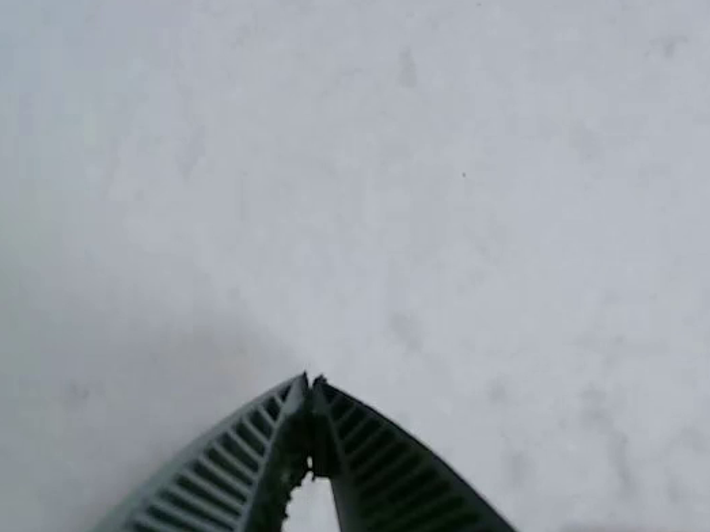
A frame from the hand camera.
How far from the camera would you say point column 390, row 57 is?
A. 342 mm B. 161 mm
B. 161 mm
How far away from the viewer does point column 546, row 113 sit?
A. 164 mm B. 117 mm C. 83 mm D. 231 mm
A. 164 mm
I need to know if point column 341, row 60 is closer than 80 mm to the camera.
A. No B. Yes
A. No
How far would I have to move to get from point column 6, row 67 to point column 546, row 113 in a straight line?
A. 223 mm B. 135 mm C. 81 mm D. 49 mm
B. 135 mm
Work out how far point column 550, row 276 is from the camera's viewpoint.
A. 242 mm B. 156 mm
B. 156 mm
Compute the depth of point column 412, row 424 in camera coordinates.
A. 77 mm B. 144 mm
B. 144 mm
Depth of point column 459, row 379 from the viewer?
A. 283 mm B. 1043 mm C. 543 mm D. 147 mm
D. 147 mm
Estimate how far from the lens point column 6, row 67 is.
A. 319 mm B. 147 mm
B. 147 mm
